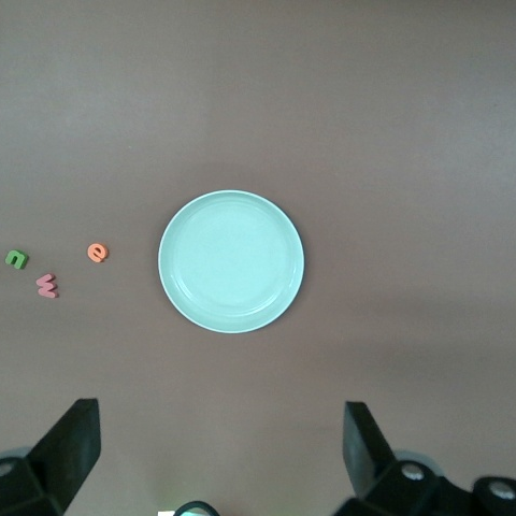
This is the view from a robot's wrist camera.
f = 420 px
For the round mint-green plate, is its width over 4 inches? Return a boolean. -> True
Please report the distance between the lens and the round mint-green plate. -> 23.0 inches.
